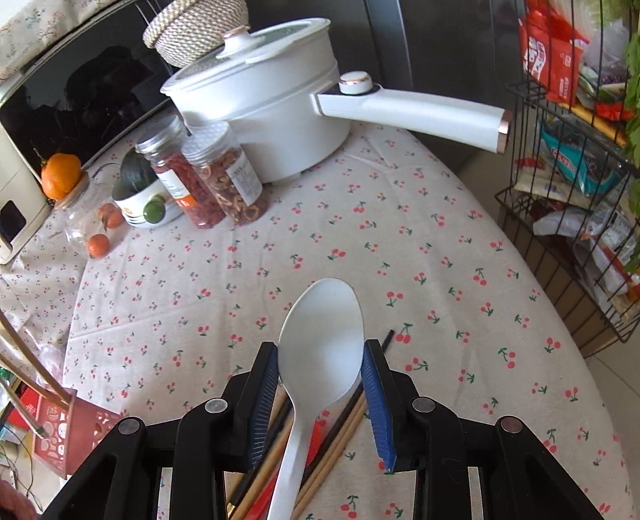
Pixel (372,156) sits 37.2 cm from the camera.
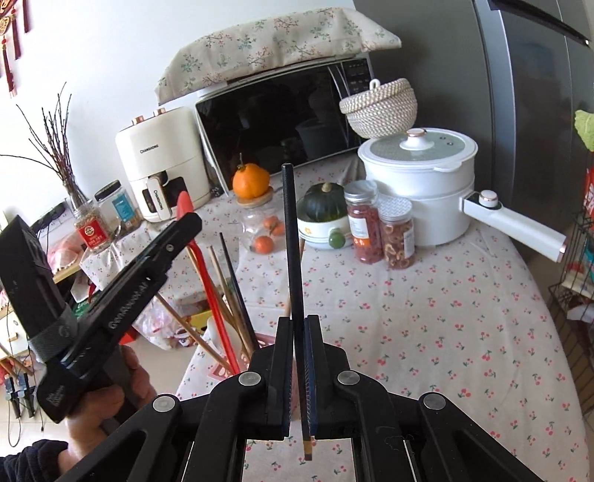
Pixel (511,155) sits 47.1 cm from the camera.
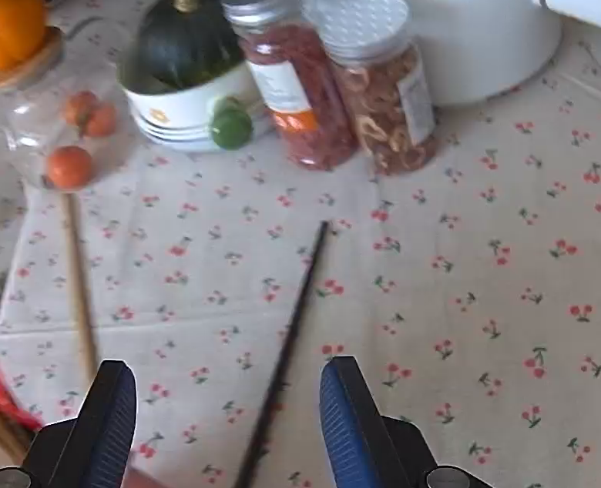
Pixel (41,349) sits 40.0 cm from the camera.
